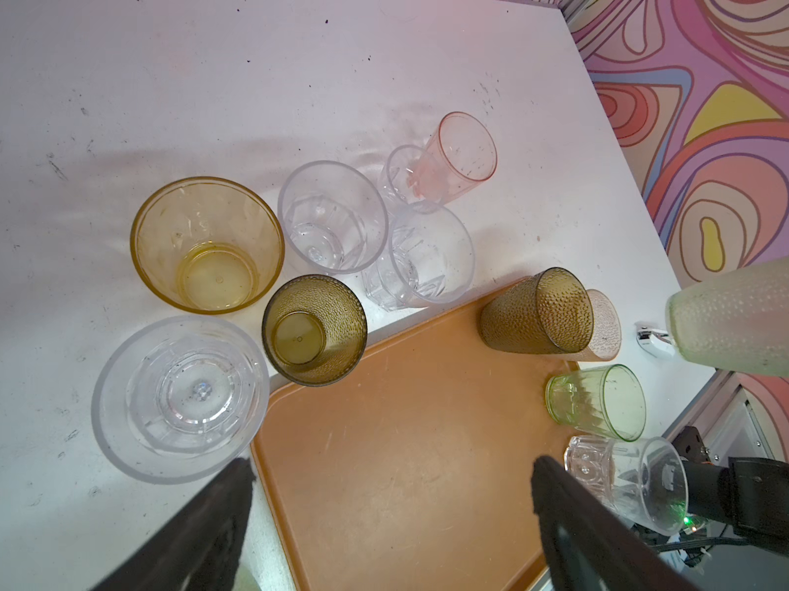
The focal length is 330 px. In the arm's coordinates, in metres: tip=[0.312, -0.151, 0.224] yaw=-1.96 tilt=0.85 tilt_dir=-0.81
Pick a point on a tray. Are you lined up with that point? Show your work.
Tray: pixel (394, 456)
Spot straight below the gripper: (282, 426)
Error right in the image ≈ 0.103 m
Error up in the image ≈ -0.028 m
Image right, in the arm's axes = (cos(yaw), sin(yaw)) = (cos(-1.96), sin(-1.96)) = (-0.379, -0.925)
Image up, in the arm's axes = (-sin(yaw), cos(yaw)) = (0.925, -0.379)
Move = error right * image right + error up * image up = 0.103 * (-0.379, -0.925) + (-0.028) * (0.925, -0.379) = (-0.065, -0.085) m
New position = tip + move = (0.312, -0.151) + (-0.065, -0.085) = (0.247, -0.236) m
Length of the move = sqrt((-0.065)^2 + (-0.085)^2) = 0.107 m
Lined up (within 0.02 m)? 0.107 >= 0.02, so no
